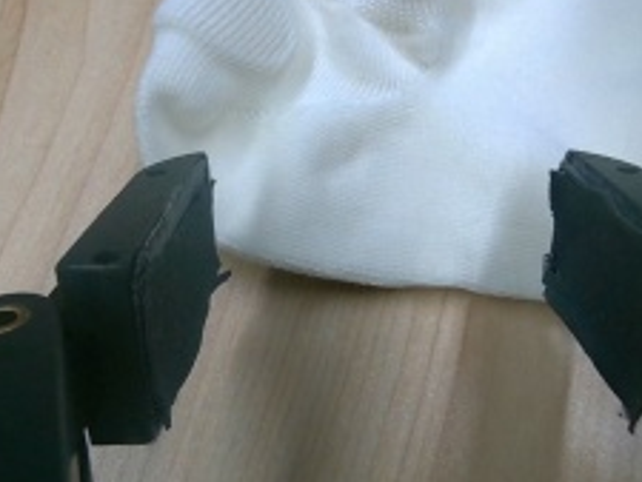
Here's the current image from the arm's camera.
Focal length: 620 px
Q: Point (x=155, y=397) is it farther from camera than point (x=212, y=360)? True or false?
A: false
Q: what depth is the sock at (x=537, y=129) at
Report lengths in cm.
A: roughly 11.1cm
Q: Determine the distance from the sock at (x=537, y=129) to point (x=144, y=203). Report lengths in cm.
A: roughly 7.1cm
